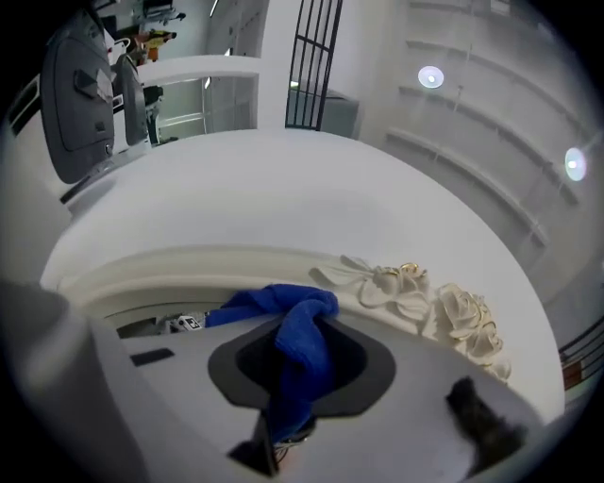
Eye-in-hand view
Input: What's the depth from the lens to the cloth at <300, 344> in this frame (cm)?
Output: Roughly 7.3 cm.
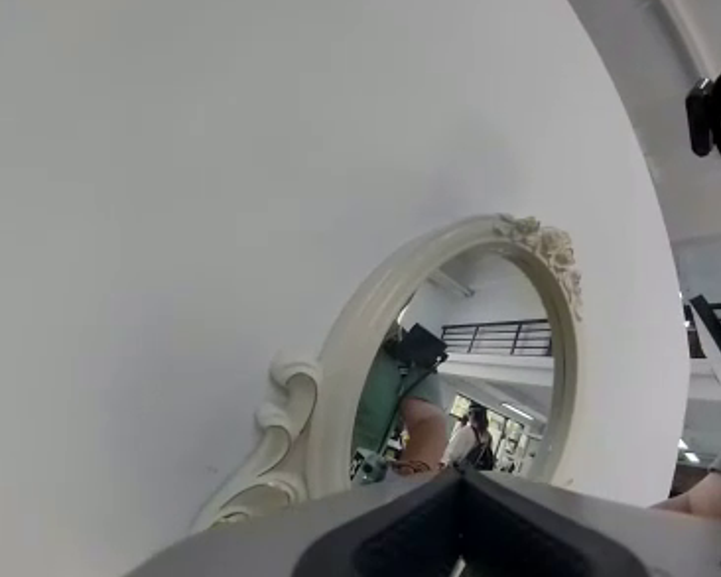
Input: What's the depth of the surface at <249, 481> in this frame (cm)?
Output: Roughly 29.4 cm.
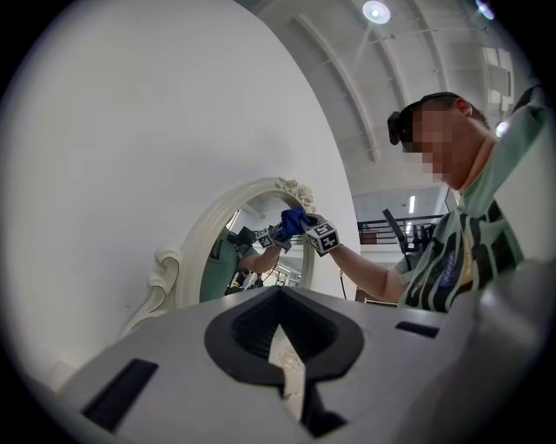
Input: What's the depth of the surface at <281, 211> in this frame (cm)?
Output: Roughly 51.9 cm.
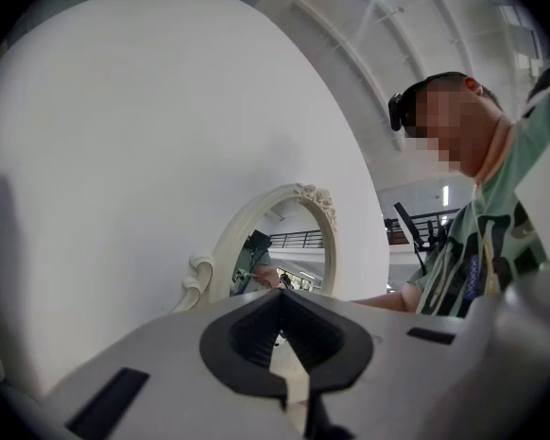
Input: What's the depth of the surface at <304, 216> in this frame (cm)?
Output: Roughly 58.9 cm.
